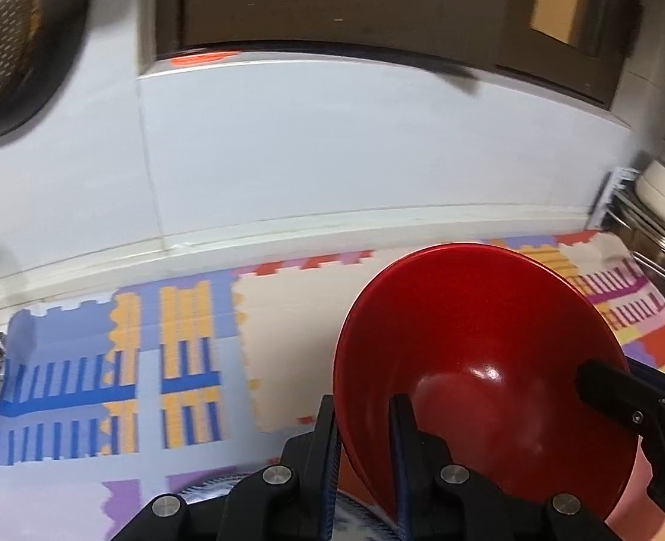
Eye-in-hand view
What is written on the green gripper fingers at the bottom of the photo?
The gripper fingers are black, not green, and show no visible writing.

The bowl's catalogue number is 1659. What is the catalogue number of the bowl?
1659

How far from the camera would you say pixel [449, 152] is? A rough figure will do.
The camera is 0.42 meters from pixel [449, 152].

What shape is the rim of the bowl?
The bowl's rim is round.

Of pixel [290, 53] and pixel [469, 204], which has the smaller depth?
The closer one is pixel [290, 53].

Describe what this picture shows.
A black gripper is by a shiny red bowl tilted on its side above a colorful patterned surface, with a white wall and a dark-framed window behind.

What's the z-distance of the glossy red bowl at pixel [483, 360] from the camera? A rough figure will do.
About 0.15 meters from the camera.

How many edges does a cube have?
A cube has twelve edges.

